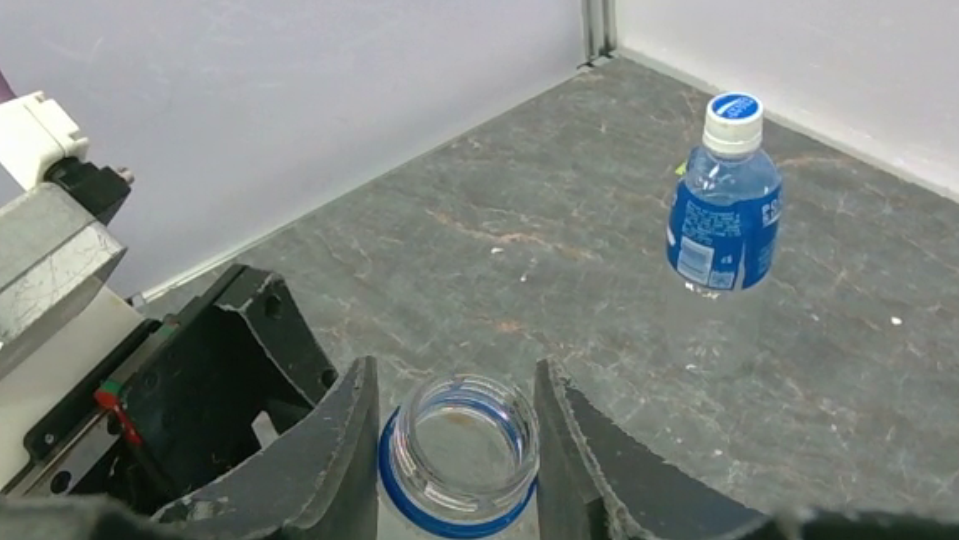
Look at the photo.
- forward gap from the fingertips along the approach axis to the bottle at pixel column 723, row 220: 21.2 centimeters
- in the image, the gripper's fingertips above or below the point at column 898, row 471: above
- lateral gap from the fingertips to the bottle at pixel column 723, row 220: right: 14.6 centimeters
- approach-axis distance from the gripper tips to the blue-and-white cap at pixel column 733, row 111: 23.9 centimeters
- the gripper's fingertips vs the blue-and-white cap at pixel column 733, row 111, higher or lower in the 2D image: lower
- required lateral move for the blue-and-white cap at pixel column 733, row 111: right
